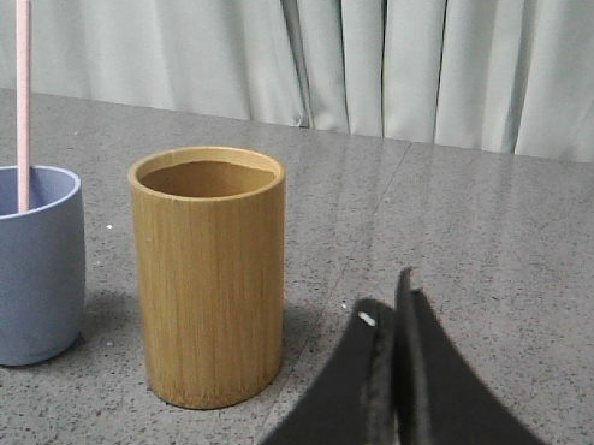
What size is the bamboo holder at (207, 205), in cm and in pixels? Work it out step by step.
True span ≈ 15.0 cm
Opposite edges: (206, 147), (206, 408)
Span in the image = 408 - 147 = 261 px
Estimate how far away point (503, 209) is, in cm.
61.9
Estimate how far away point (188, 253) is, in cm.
29.9
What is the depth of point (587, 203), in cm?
64.6
